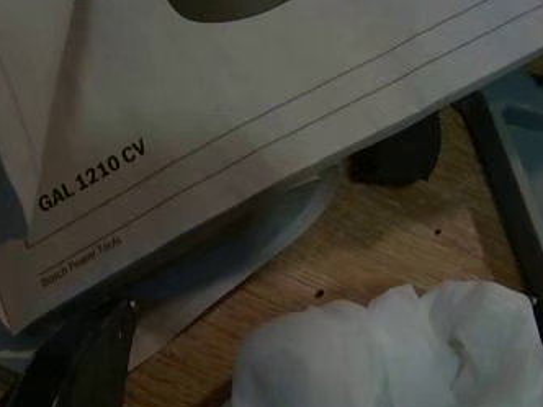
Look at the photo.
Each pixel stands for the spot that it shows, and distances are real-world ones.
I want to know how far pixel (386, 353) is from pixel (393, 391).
Looks like 0.5 cm.
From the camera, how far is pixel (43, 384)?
Maybe 7.9 cm.
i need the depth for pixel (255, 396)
Close to 8.9 cm.
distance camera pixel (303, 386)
8.5 cm or so.
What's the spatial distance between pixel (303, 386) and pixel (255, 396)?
Approximately 0.7 cm.
